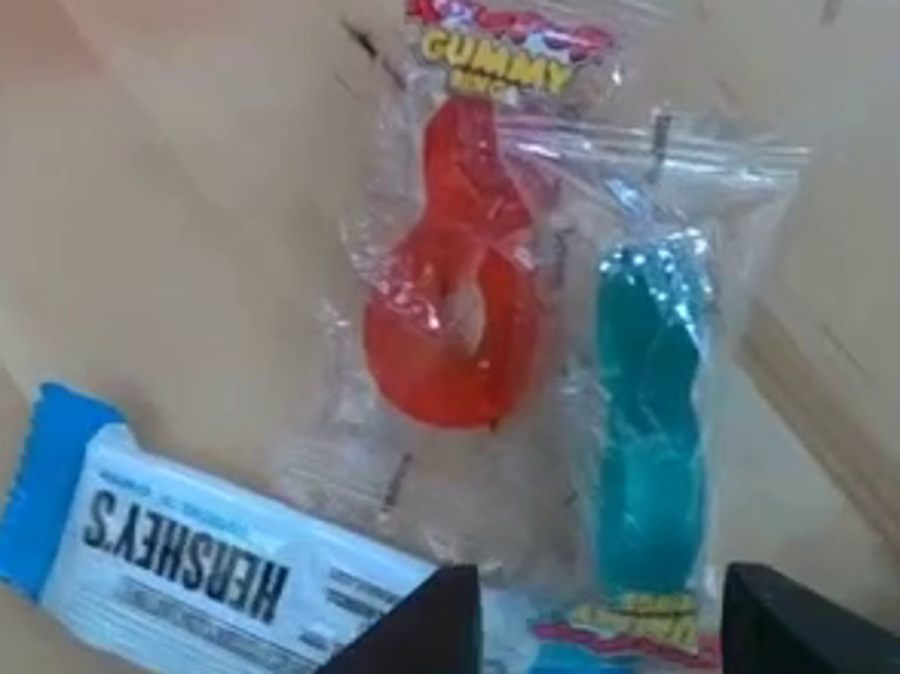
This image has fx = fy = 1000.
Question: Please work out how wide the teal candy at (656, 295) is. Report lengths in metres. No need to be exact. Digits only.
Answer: 0.01

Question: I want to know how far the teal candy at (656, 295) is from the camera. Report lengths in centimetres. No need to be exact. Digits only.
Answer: 12

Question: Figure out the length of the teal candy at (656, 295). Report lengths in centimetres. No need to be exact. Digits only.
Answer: 4

